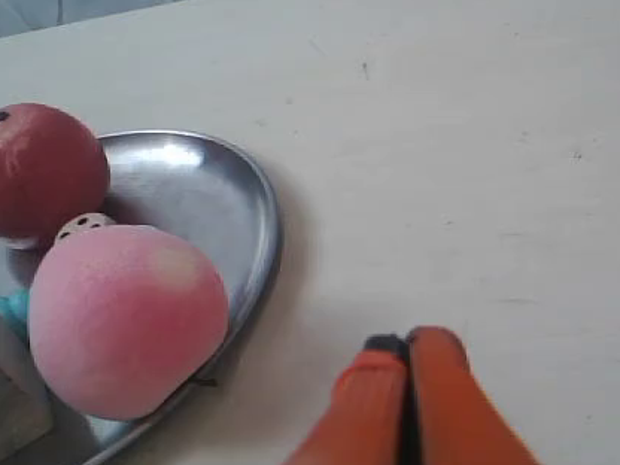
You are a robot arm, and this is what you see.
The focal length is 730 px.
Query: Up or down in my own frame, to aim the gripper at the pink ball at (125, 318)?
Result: down
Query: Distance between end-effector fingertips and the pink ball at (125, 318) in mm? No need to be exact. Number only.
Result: 180
